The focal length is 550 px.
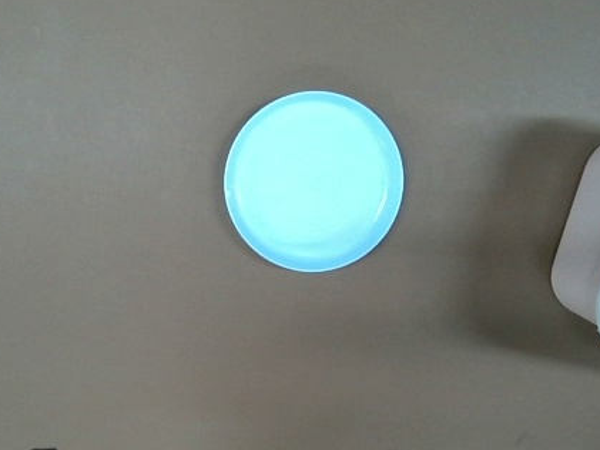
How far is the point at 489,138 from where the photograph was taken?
61.4 cm

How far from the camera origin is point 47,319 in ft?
1.95

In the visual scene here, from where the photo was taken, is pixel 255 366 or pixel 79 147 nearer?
pixel 79 147

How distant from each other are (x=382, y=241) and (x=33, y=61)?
0.41 meters

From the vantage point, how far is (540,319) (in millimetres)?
638

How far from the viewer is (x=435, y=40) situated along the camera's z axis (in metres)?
0.60

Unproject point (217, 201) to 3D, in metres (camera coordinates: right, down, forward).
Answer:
(-0.090, -0.025, 0.597)

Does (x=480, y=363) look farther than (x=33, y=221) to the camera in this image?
Yes

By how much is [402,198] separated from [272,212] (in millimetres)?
141

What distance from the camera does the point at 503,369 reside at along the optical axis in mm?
641

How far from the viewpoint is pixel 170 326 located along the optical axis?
60.6cm

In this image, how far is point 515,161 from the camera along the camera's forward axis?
619mm

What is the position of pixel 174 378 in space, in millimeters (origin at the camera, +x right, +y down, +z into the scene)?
(-144, 175, 612)

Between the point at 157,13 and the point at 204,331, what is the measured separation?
339 mm

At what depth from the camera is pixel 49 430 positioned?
1.990ft

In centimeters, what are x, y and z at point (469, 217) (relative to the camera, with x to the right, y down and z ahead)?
(18.4, -0.7, 62.1)

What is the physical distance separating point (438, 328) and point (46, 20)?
53.4 centimetres

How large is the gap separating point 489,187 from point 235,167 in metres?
0.28

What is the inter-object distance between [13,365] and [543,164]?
0.63m

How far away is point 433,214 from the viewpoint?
61.7 cm
